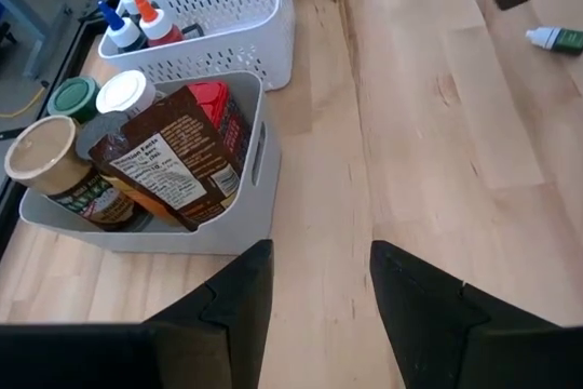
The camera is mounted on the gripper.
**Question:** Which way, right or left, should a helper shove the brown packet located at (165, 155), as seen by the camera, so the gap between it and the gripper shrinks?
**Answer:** Right

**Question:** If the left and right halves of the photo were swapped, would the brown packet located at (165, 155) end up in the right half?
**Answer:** Yes

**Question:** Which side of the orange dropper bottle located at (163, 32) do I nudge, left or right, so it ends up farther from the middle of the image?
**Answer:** Right

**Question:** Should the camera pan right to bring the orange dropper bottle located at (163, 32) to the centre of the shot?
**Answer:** No

